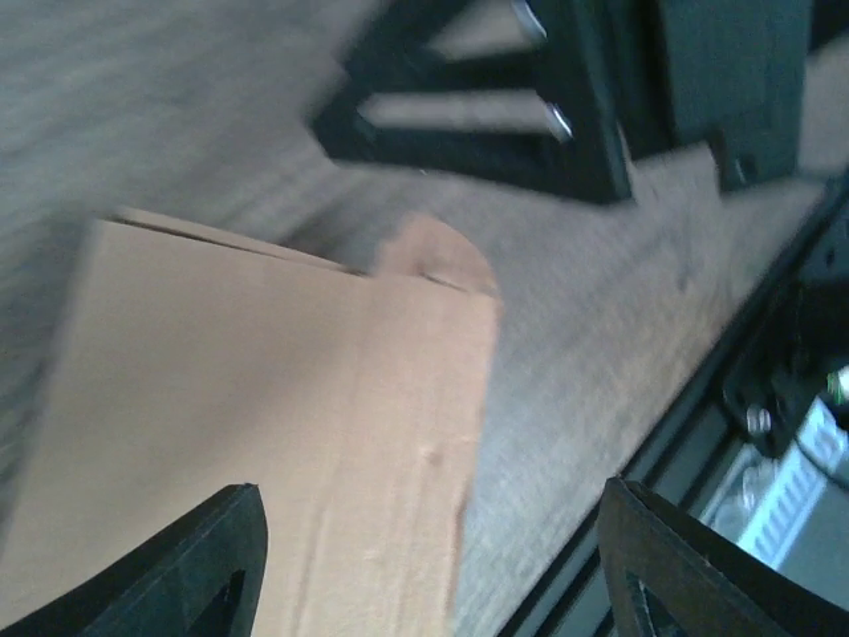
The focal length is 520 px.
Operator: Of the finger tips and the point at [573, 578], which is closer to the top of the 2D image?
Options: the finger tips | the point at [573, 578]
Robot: the finger tips
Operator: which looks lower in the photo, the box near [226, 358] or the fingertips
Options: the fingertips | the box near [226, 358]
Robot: the fingertips
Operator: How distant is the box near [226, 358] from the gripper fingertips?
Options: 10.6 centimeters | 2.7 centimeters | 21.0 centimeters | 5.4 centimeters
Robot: 10.6 centimeters
